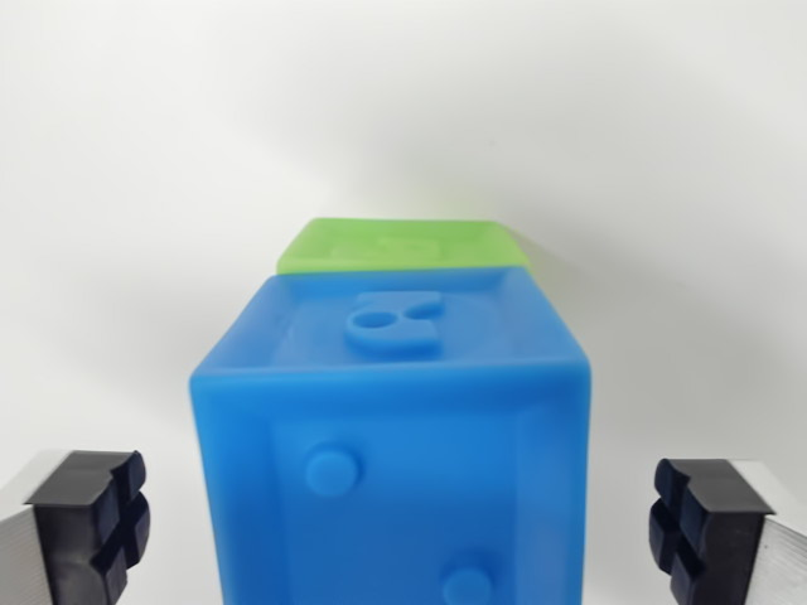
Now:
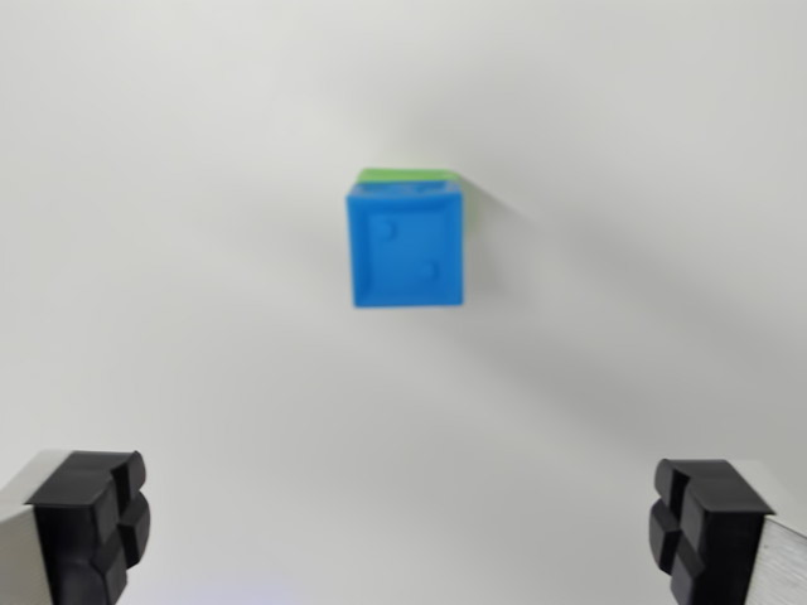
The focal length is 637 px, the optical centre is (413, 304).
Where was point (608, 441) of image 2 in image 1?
out of view
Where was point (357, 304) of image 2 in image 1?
out of view
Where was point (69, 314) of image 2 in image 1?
out of view
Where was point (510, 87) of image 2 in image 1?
[627, 45]
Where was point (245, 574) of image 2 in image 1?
out of view
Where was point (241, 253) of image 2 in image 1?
[77, 380]
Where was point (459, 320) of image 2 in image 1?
hidden
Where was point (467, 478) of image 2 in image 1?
out of view
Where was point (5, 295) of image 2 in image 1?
out of view
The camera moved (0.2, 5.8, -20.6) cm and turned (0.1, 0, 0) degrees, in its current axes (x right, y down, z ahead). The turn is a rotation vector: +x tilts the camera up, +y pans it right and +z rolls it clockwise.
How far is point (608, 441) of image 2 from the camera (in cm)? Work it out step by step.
In image 1: out of view, so can't triangulate
Estimated depth ≈ 45.4 cm
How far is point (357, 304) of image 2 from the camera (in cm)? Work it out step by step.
In image 1: out of view, so can't triangulate
Estimated depth ≈ 30.0 cm
